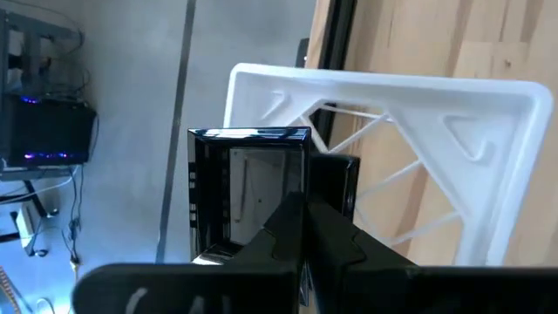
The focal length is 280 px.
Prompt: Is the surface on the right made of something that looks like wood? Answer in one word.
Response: Yes

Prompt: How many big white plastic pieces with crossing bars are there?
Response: Just one

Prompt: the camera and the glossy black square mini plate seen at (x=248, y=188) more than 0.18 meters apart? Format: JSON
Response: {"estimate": false}

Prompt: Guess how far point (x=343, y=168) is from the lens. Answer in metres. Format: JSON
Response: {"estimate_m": 0.115}

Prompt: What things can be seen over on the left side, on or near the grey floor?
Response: A dark box with small lights, and some cables

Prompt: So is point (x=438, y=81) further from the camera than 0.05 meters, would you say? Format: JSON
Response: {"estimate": true}

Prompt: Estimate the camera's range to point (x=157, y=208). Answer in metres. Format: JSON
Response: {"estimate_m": 1.872}

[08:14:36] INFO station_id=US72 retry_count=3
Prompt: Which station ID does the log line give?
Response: US72

